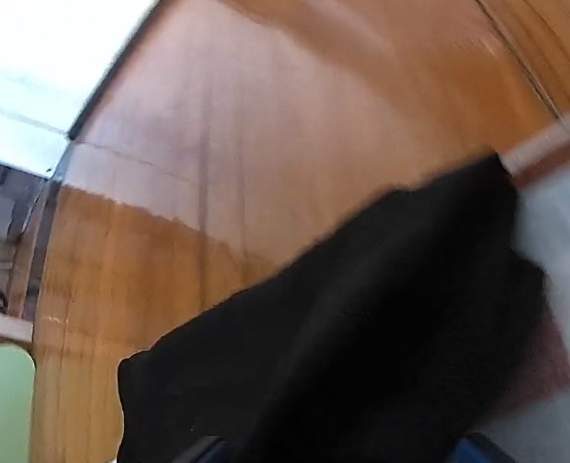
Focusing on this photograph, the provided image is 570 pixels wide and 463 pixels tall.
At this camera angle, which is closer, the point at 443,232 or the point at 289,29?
the point at 443,232

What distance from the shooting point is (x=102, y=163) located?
1.132 meters

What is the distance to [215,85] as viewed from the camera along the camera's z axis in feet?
2.297

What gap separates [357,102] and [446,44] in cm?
8.8

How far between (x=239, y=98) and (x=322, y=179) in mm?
240

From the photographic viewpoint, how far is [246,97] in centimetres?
59.8

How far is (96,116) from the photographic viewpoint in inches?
56.70

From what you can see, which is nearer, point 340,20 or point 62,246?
point 340,20

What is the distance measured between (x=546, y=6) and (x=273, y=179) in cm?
26.8

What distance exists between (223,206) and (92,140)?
3.128 feet

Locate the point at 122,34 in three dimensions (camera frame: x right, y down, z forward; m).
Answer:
(-0.433, -0.535, 1.364)

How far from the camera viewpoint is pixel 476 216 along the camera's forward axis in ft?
0.753

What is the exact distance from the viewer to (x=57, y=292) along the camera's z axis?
113.7 cm

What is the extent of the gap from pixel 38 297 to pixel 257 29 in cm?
101.4

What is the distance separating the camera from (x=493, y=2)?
12.93 inches

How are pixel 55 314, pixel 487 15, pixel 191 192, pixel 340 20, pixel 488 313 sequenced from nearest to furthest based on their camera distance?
pixel 488 313 → pixel 487 15 → pixel 340 20 → pixel 191 192 → pixel 55 314

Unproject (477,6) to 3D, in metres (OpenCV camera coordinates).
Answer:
(0.126, -0.159, 0.340)

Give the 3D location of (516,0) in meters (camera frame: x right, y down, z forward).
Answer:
(0.142, -0.155, 0.311)

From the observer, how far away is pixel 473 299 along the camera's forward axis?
0.706ft

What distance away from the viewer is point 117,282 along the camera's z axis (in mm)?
767

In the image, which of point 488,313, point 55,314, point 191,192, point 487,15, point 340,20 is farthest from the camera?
point 55,314

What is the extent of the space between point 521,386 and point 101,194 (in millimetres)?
961

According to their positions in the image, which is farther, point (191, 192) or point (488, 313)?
point (191, 192)
